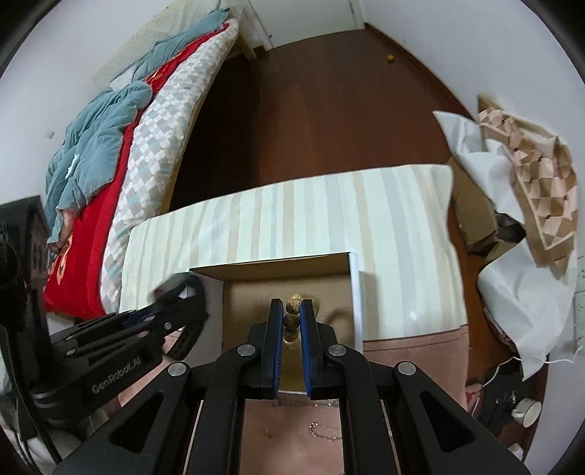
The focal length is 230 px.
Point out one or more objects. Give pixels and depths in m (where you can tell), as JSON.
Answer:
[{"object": "bed", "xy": [121, 145], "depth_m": 0.488}, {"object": "cup", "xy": [527, 411]}, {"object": "black bracelet", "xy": [188, 340]}, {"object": "thin silver chain", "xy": [314, 434]}]

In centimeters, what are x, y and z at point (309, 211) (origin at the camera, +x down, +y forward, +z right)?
(-4.8, 28.7, 2.4)

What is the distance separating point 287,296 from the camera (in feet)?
0.848

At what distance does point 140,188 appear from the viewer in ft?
1.472

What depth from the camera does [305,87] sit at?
1058 millimetres

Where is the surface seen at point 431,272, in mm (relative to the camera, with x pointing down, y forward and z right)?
(27, 215, 156)

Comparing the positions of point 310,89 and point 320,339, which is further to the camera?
point 310,89

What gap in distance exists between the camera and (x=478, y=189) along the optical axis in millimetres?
432

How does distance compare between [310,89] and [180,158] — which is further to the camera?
[310,89]

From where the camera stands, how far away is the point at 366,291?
234 mm

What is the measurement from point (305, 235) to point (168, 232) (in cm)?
25.7

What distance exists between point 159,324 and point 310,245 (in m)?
0.192

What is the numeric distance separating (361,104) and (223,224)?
3.190 feet

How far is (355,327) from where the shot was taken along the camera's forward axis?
163mm

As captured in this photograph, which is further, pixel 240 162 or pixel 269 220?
pixel 240 162

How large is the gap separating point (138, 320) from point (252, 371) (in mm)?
120

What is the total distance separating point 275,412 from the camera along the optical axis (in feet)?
0.717

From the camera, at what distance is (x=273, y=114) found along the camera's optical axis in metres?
1.047
